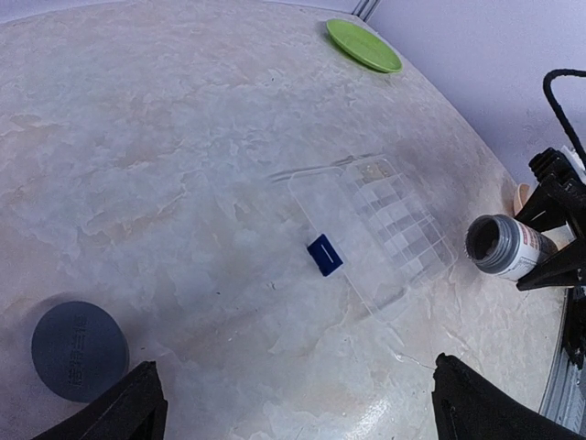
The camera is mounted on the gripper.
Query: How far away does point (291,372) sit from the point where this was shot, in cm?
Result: 18.3 cm
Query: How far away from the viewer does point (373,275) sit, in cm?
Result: 25.0 cm
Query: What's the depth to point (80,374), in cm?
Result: 11.8 cm
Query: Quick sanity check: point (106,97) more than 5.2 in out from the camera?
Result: Yep
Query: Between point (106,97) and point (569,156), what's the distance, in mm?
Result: 366 mm
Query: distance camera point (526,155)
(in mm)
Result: 555 mm
